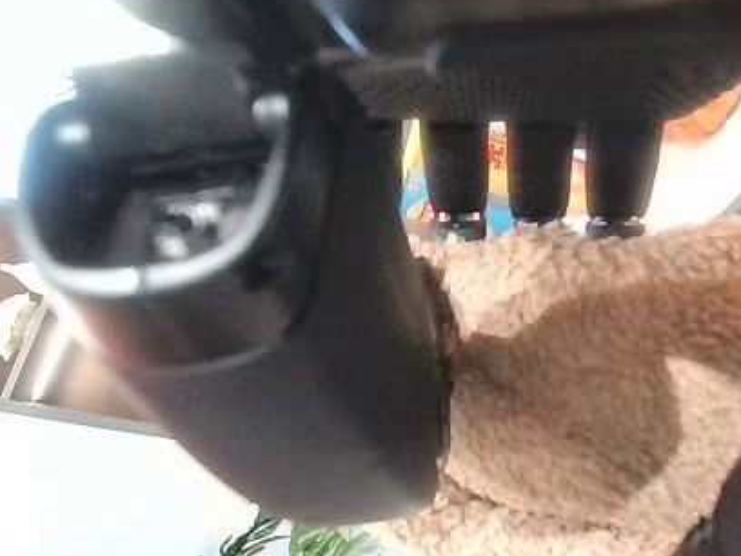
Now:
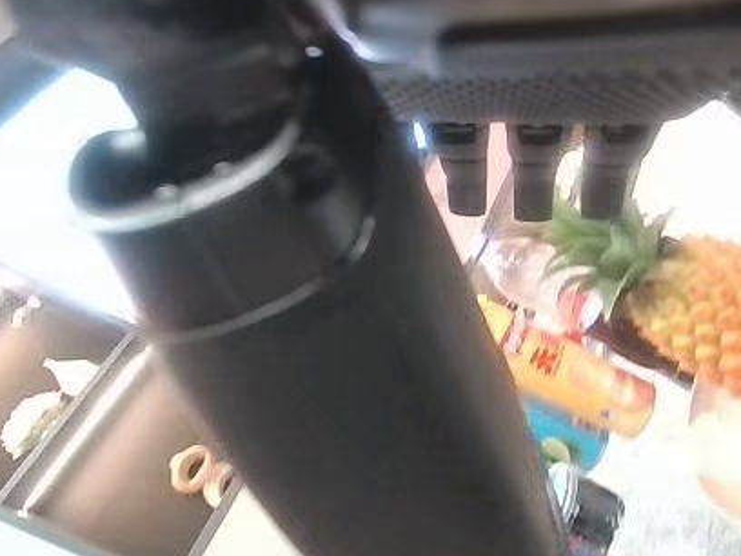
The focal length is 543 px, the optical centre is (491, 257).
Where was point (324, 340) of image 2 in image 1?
on the gripper
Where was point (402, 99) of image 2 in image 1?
on the gripper
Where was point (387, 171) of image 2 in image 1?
on the gripper
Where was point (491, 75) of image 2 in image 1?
on the gripper
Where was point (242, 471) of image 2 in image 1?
on the gripper
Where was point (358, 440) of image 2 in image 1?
on the gripper
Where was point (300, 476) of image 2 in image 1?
on the gripper
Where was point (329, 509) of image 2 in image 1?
on the gripper
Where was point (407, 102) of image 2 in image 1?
on the gripper
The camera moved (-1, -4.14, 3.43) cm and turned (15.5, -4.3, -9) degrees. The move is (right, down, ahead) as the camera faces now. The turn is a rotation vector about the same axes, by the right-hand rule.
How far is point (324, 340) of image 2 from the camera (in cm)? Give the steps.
Match in image 1: it moves with the camera, so can't triangulate
Estimated depth ~ 6.2 cm
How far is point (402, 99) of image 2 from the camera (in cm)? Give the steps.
Match in image 1: it moves with the camera, so can't triangulate
Estimated depth ~ 7.3 cm
